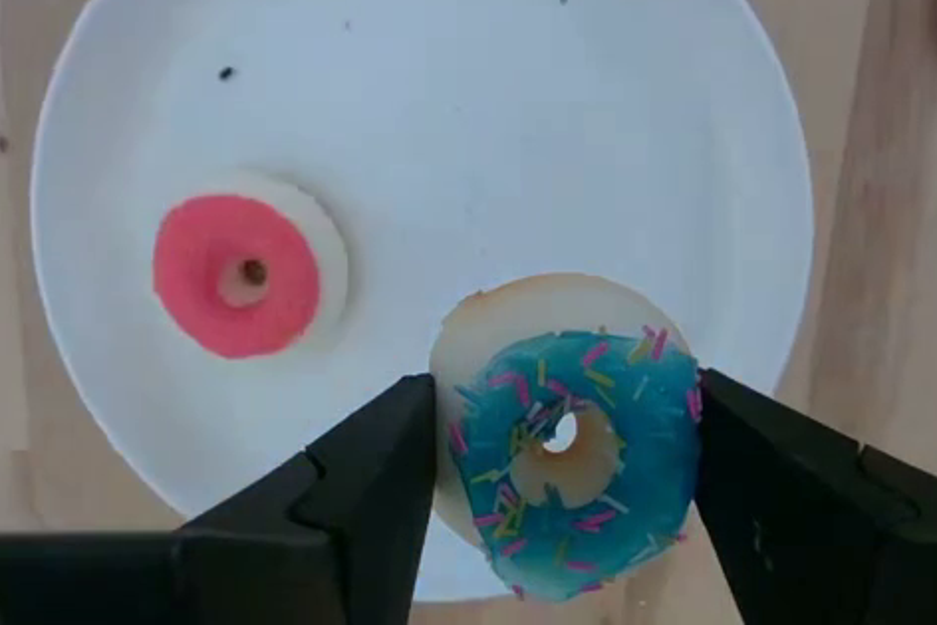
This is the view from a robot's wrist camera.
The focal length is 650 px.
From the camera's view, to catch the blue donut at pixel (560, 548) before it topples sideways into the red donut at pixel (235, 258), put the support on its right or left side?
Left
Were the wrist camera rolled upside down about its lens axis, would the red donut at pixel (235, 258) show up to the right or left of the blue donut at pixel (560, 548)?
Right
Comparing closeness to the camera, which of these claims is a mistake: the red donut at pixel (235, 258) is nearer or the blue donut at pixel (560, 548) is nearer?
The red donut is nearer
